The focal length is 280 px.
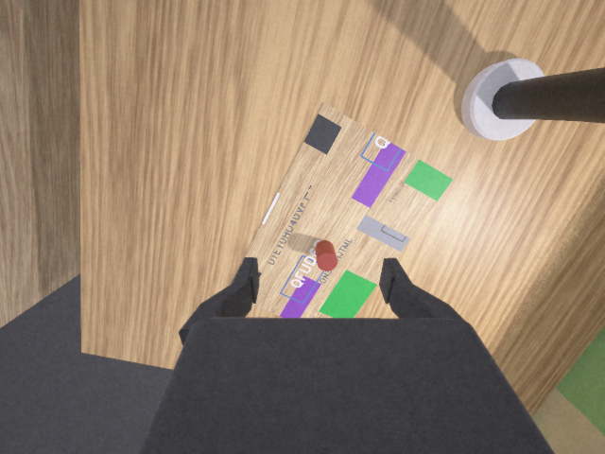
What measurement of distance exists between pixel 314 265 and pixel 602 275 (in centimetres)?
45.9

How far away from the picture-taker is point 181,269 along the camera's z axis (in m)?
0.43

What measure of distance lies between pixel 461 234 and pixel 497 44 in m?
0.24

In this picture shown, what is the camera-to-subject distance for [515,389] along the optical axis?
0.53 meters

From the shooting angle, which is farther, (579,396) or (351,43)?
(579,396)

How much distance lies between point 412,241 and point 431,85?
8.27 inches

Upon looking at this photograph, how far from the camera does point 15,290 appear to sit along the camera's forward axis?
51.0 centimetres

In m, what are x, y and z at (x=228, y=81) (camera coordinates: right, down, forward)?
(-0.091, -0.177, 0.340)

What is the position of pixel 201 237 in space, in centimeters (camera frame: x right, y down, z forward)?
(-14.9, 1.6, 41.1)

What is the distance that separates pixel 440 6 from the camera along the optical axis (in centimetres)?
31.6

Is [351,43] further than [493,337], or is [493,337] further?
[493,337]

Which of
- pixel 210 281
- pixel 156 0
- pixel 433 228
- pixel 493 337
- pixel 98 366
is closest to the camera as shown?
pixel 156 0

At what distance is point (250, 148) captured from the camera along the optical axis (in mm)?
368

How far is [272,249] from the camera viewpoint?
417 mm

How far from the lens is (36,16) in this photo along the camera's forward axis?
427 millimetres

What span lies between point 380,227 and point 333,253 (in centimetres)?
8.7

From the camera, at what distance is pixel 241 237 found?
412 mm
